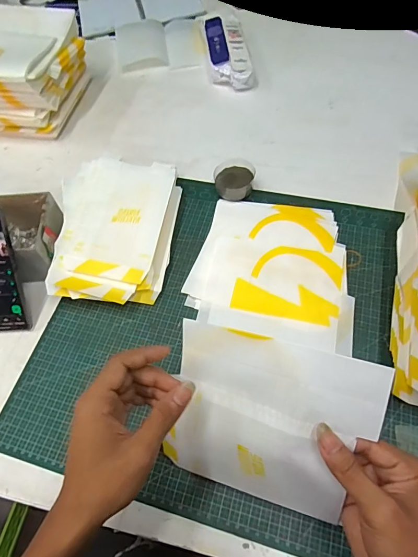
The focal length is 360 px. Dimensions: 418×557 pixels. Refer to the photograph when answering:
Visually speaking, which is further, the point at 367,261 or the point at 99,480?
the point at 367,261

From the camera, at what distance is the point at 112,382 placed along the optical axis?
0.956ft

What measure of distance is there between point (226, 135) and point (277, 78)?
0.195 metres

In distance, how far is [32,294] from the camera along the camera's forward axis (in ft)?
1.707

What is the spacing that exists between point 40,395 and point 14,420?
3.8cm

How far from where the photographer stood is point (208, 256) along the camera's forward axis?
0.524 meters

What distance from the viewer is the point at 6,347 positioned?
1.577 ft

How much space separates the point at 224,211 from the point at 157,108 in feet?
0.993

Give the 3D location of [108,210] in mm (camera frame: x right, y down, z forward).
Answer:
(-143, -96, 519)

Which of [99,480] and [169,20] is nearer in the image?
[99,480]

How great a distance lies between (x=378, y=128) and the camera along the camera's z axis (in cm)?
65.0

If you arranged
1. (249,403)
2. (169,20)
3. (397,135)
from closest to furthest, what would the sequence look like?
(249,403), (397,135), (169,20)

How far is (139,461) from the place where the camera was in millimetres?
266

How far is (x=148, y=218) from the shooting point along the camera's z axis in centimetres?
51.3

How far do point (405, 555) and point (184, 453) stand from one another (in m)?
0.200

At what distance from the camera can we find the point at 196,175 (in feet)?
2.037

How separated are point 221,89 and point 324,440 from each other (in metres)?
0.681

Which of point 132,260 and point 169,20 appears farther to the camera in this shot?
point 169,20

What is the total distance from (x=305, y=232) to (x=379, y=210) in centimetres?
12.5

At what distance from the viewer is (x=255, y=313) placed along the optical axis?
0.470m

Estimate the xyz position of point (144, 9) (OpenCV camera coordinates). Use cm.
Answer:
(-16.2, -67.4, 91.4)

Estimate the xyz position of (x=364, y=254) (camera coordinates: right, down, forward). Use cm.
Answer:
(21.8, -3.4, 51.0)

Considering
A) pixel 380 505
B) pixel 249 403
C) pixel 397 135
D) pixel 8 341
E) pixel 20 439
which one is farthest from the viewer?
pixel 397 135
